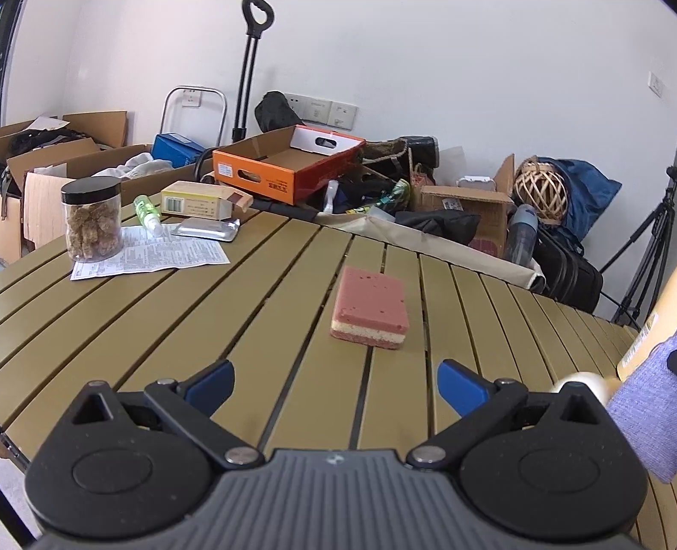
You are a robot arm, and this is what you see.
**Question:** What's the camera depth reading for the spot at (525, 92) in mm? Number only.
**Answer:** 834

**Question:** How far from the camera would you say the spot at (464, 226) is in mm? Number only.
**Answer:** 591

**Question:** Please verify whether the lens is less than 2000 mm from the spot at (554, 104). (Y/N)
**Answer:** Y

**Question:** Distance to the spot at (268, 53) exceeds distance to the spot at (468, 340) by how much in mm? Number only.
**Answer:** 568

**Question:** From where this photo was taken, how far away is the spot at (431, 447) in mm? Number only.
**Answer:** 62

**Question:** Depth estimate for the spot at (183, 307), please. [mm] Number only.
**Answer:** 295

